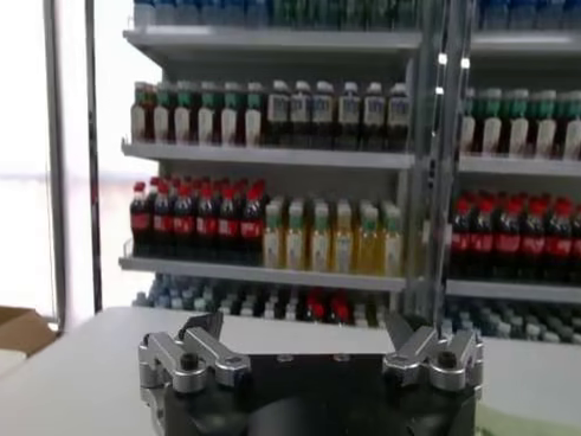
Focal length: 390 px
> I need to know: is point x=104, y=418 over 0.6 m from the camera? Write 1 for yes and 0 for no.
0
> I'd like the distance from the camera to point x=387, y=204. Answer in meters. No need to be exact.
1.25 m
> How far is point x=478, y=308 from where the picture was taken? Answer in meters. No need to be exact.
1.30 m
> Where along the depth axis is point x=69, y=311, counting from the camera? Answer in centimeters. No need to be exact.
199 cm
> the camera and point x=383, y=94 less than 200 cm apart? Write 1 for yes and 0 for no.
1
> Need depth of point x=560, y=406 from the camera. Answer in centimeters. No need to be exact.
46 cm
